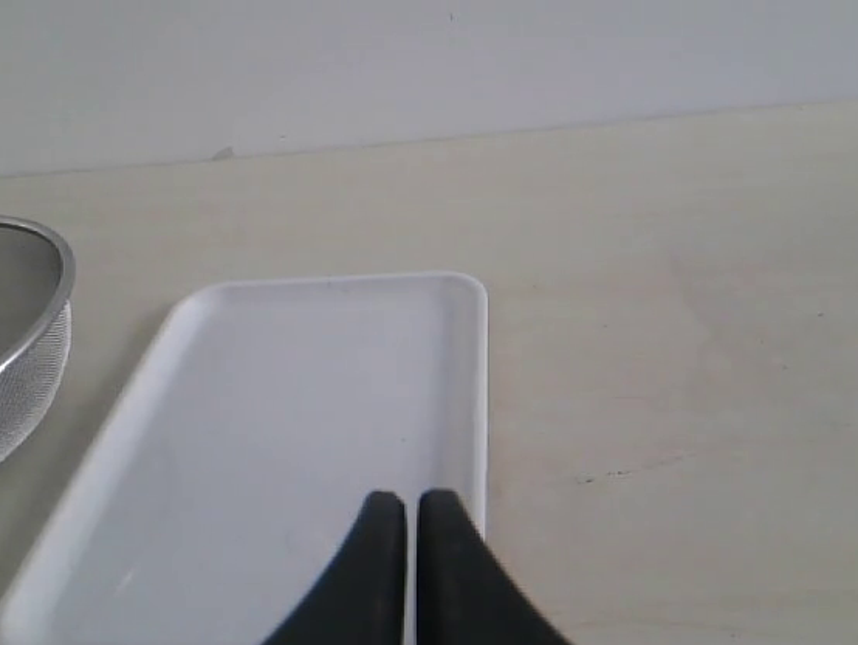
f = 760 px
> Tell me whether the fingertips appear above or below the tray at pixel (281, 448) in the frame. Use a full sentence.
The fingertips appear below the tray at pixel (281, 448) in the frame.
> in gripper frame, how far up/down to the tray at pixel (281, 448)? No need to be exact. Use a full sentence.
The TCP, moving up or down in the tool frame to center on the tray at pixel (281, 448), needs to go 10 centimeters down.
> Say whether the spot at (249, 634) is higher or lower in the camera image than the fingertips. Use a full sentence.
The spot at (249, 634) is lower in the camera image.
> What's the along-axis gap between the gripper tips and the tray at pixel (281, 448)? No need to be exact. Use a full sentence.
The axial distance from the jaws to the tray at pixel (281, 448) is 23 centimeters.
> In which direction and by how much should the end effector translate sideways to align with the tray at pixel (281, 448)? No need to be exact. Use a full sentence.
Compared with the fingertips, the tray at pixel (281, 448) sits off to the side by 6 centimeters to the left.
